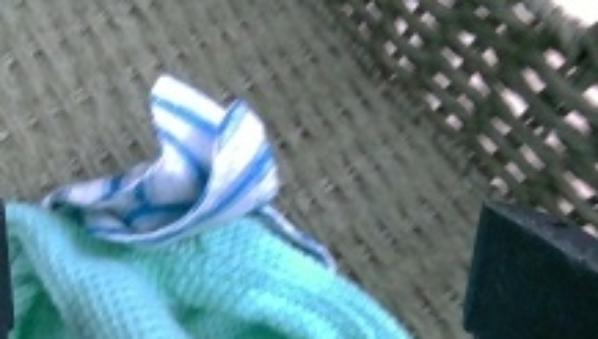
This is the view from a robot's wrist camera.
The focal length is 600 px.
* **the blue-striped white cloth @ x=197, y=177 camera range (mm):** 129
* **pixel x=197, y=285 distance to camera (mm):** 146
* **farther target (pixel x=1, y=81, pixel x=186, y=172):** pixel x=1, y=81
